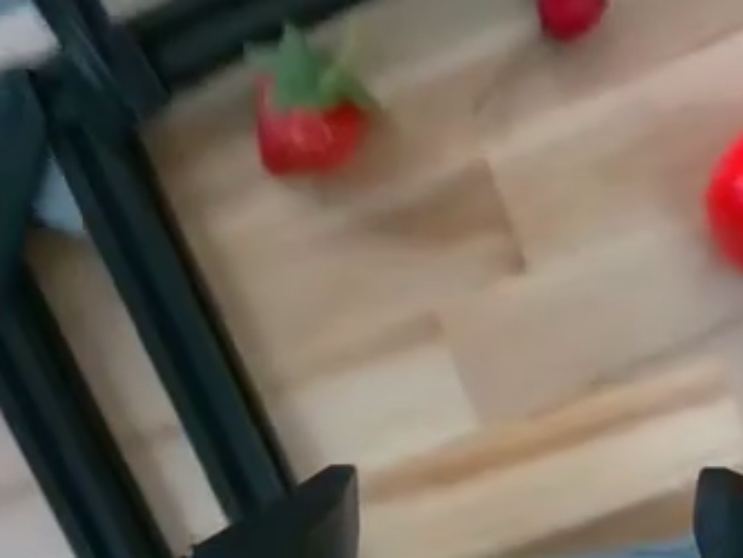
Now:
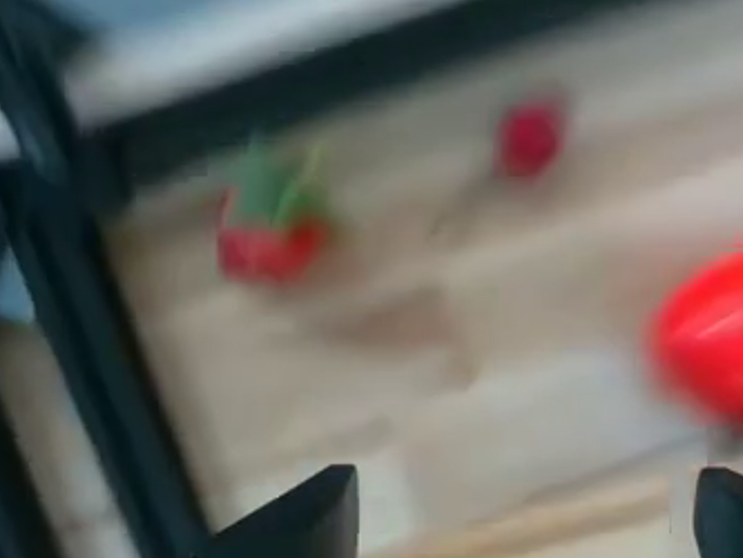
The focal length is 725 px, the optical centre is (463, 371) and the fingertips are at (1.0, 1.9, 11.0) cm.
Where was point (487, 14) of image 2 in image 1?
out of view
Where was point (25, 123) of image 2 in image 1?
[62, 21]
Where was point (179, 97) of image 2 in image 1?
out of view
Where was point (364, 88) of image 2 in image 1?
out of view
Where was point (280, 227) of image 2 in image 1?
[320, 114]
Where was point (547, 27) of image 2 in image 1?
out of view
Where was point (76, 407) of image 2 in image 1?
[132, 318]
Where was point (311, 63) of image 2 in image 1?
out of view
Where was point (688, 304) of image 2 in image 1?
out of view
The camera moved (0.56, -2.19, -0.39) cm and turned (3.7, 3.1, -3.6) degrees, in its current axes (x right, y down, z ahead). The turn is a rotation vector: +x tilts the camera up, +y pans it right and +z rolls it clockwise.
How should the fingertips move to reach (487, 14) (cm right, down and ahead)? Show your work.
Match in image 1: out of view, so can't triangulate
Depth ≈ 21.4 cm
Right of the camera = (x − centre x) × depth ÷ focal length = (487 − 463) × 21.4 ÷ 725 = 0.7 cm
Down from the camera = (y − centre y) × depth ÷ focal length = (14 − 371) × 21.4 ÷ 725 = -10.5 cm
From the fingertips = (right, down, depth) − fingertips = (0.7, -10.5, 21.4) − (1.0, 1.9, 11.0) = (-0.3, -12.4, 10.4) cm
Is that point where the fingertips would close? no
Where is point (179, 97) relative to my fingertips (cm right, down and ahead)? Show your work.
Match in image 1: out of view, so can't triangulate
Depth ≈ 21.9 cm
Right of the camera ≈ -8.7 cm
Down from the camera ≈ -8.4 cm
From the fingertips = (right, down, depth) − fingertips = (-8.7, -8.4, 21.9) − (1.0, 1.9, 11.0) = (-9.7, -10.3, 10.9) cm
Is that point where the fingertips would close? no
